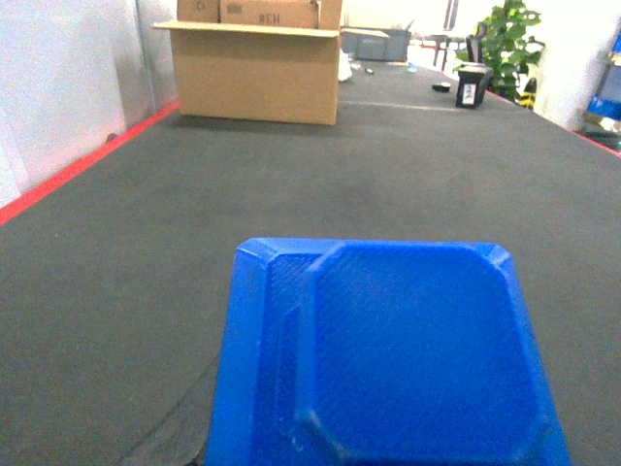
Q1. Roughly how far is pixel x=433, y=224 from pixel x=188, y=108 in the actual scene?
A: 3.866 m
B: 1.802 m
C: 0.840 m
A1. C

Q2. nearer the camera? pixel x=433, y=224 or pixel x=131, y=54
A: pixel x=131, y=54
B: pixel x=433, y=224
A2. B

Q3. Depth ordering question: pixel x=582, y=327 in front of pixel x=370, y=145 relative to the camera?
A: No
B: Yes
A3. B

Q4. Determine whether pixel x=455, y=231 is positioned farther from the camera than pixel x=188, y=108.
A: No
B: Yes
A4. A

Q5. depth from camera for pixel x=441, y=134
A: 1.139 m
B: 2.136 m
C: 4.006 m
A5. A

